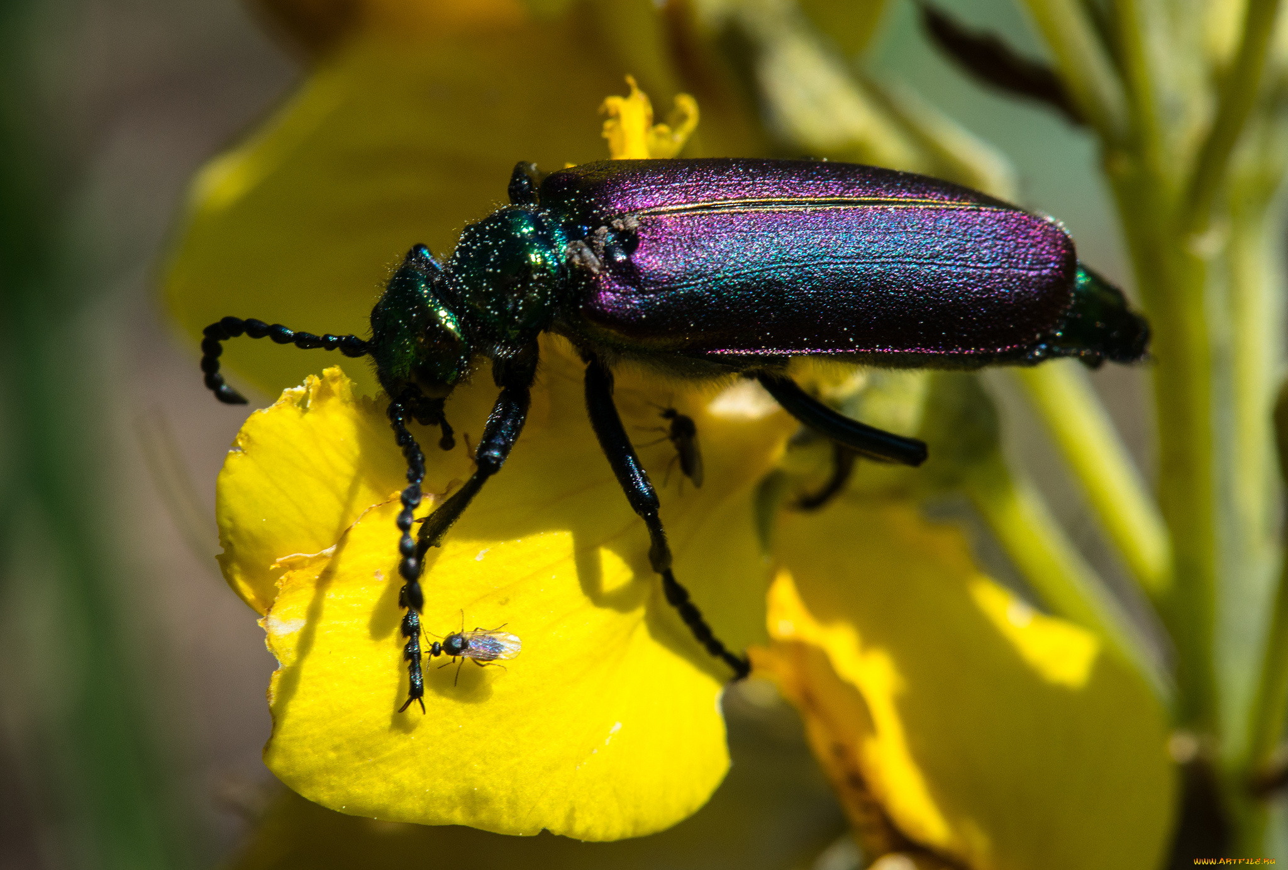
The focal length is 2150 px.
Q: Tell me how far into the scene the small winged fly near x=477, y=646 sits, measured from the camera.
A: 1.6 inches
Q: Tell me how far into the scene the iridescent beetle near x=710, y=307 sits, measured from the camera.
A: 1.8 inches
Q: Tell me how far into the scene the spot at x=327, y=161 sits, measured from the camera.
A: 2.2 inches
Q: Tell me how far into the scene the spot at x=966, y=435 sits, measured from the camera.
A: 1.9 inches
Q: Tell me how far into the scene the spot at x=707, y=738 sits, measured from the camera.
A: 1.7 inches
